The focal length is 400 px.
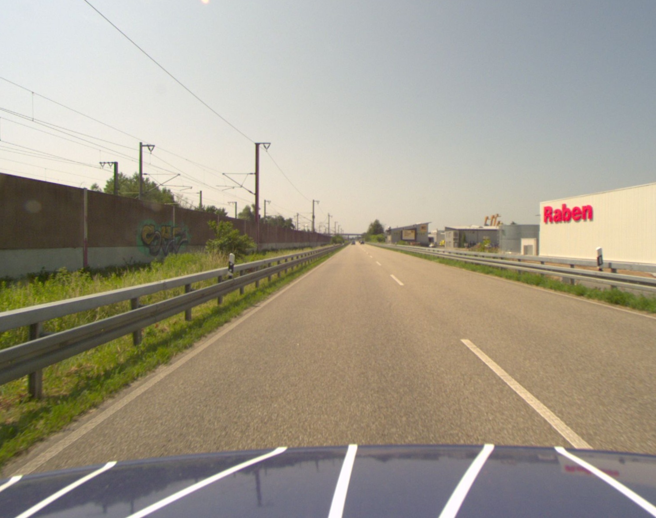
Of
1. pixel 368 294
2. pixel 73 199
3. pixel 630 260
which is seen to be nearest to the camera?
pixel 368 294

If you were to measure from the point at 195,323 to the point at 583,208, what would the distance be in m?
49.3

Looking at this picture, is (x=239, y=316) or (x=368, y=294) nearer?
(x=239, y=316)

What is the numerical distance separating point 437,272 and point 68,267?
15717mm

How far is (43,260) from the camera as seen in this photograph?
541 inches

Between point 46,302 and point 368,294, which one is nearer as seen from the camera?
point 46,302

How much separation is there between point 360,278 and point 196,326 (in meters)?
10.0

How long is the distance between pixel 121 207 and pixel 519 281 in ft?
54.4

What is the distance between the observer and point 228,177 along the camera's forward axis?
43.1 meters

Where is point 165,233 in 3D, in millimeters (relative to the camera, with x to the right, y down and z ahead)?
(-8593, -1395, 22179)

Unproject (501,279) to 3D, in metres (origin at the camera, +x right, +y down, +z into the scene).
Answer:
(6.96, 0.79, 15.61)

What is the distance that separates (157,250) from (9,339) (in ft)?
59.4

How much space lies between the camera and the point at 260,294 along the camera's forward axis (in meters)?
12.5

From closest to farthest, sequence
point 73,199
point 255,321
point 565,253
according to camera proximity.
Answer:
1. point 255,321
2. point 73,199
3. point 565,253

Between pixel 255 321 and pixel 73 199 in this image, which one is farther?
pixel 73 199

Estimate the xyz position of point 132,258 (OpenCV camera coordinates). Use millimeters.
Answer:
(-8812, -29, 18960)

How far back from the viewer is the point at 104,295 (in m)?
10.5

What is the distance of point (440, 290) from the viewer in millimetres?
12885

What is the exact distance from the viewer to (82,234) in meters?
15.6

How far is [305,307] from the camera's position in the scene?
10.5 metres

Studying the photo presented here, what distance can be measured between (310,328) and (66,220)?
11499 millimetres

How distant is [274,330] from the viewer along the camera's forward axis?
7.82 meters

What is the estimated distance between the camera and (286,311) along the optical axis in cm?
988
